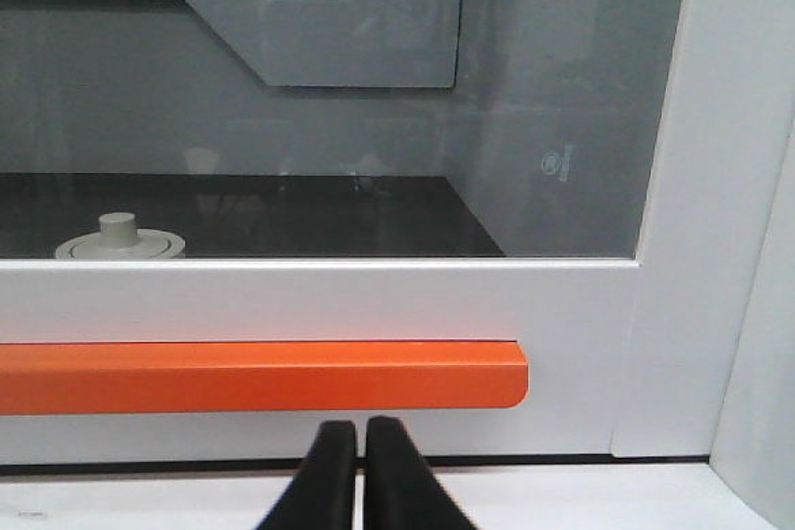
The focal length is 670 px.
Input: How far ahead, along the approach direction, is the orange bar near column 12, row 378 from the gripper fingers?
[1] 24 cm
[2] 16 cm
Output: [2] 16 cm
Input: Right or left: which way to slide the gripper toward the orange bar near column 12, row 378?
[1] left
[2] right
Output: [1] left
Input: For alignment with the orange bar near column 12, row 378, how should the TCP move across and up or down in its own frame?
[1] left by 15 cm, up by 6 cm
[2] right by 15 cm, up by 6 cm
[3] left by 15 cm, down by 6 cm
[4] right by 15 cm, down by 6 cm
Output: [3] left by 15 cm, down by 6 cm
